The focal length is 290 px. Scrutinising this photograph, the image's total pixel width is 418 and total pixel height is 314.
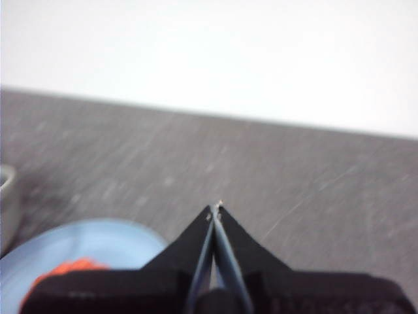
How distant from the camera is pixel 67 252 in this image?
35.5cm

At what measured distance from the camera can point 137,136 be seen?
0.66m

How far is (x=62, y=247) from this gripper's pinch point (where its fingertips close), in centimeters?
29.9

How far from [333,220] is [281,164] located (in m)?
0.17

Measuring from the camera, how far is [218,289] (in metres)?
0.08

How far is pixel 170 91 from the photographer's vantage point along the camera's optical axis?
2.607 ft

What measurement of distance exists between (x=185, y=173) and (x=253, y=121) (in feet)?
1.01

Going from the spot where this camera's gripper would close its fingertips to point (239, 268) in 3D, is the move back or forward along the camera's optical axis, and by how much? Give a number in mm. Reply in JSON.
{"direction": "back", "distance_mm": 54}

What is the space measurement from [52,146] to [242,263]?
60.7 centimetres

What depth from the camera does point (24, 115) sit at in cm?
71.2

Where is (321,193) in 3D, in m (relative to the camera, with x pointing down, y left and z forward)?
(0.064, -0.183, 0.502)

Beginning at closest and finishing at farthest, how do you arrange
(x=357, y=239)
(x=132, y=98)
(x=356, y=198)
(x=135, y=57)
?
(x=357, y=239) < (x=356, y=198) < (x=135, y=57) < (x=132, y=98)

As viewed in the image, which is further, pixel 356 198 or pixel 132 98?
pixel 132 98

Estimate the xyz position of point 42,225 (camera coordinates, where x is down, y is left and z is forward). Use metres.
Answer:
(0.093, 0.231, 0.399)

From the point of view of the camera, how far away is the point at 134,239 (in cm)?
36.9

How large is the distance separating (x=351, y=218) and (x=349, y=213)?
0.037ft

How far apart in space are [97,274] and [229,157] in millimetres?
542

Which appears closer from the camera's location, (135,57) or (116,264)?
(116,264)

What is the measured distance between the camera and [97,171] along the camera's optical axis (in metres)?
0.52

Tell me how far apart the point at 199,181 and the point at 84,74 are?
20.61 inches

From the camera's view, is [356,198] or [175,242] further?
[356,198]

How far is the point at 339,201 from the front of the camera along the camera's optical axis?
486mm

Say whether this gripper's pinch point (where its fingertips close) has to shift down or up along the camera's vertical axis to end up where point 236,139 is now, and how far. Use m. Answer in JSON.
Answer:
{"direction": "up", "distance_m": 0.065}

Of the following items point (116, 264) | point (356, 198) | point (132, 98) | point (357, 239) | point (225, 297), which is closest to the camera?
point (225, 297)

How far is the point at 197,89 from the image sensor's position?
0.78 m

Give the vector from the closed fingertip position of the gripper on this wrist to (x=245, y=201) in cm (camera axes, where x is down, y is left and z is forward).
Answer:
(4.6, -5.1, 33.8)

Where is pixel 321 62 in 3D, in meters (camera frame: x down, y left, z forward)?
(-0.219, -0.251, 0.691)
